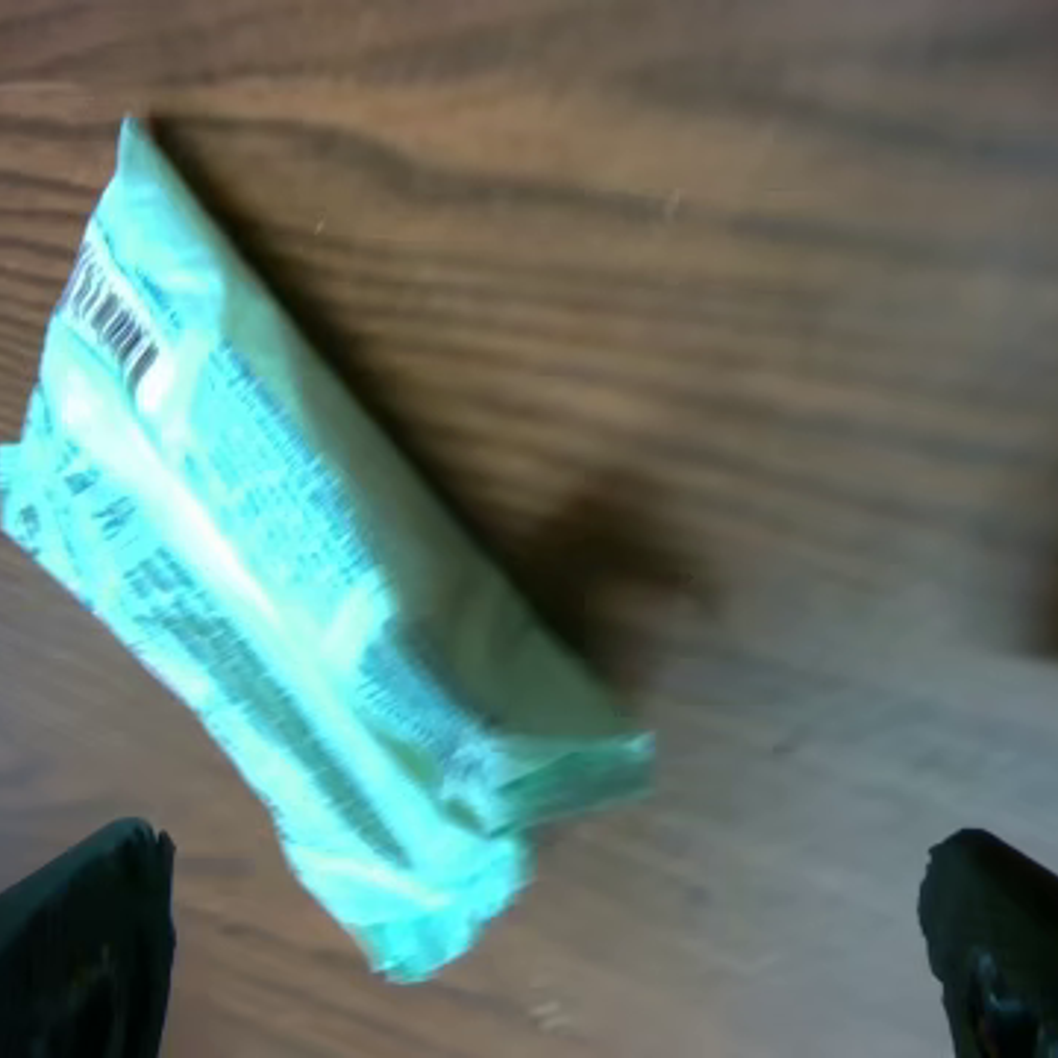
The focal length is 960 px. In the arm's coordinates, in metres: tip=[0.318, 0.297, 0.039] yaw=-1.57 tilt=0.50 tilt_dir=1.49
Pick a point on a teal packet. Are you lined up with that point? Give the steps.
Teal packet: at (216, 501)
Going straight down, the gripper lands at: (740, 661)
Offset right in the picture ≈ -0.070 m
Offset up in the picture ≈ 0.020 m
Picture right, in the arm's axes = (cos(yaw), sin(yaw)) = (cos(-1.57), sin(-1.57)) = (0.001, -1.000)
Picture up, in the arm's axes = (-sin(yaw), cos(yaw)) = (1.000, 0.001)
Move = offset right × picture right + offset up × picture up = -0.070 × (0.001, -1.000) + 0.020 × (1.000, 0.001) = (0.020, 0.070) m
Goal = tip + move = (0.318, 0.297) + (0.020, 0.070) = (0.338, 0.367) m
Distance to move = √(0.020² + 0.070²) = 0.073 m
Lined up (within 0.02 m)? 0.073 ≥ 0.02, so no
